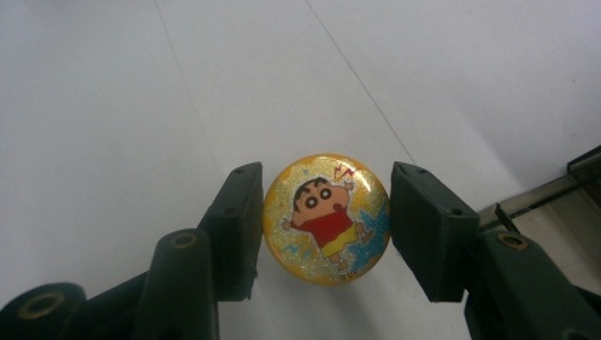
If I'm looking through this camera, how far away is the round yellow badge near (326,218)? Answer in a sentence.
The round yellow badge near (326,218) sits about 8.5 cm away.
What's the range from the camera to the spot at pixel (257,74)? Tell me briefly.
Close to 17.4 cm.
Is the spot at pixel (339,274) located more distant from the camera compared to the spot at pixel (455,319)?
No
Say how far the spot at pixel (570,126) is from the spot at pixel (64,31). Answer in a sentence.
They're about 29.3 cm apart.
How far off is the spot at pixel (64,31) from whoever took this picture? Tell me briefly.
About 18.3 cm from the camera.
Give me the range from the camera to the spot at pixel (416,131). Tell me briefly.
Depth: 16.1 cm.
